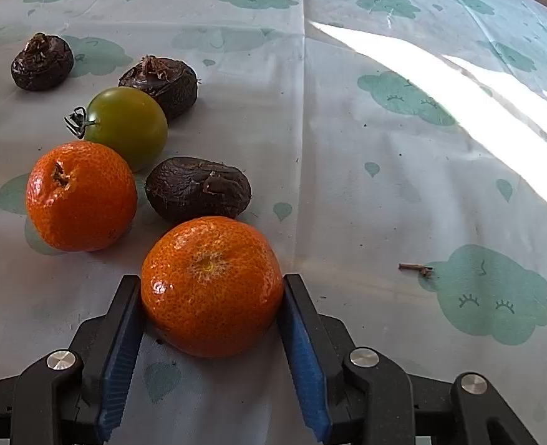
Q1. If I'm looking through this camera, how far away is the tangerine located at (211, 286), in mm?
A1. 97 millimetres.

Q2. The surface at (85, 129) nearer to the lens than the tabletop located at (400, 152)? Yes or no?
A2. Yes.

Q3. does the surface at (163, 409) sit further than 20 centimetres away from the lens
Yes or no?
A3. No.

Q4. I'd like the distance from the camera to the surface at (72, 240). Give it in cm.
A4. 11.3 centimetres.

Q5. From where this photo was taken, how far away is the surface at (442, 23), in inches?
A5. 11.3 inches.

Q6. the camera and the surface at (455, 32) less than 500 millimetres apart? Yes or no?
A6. Yes.

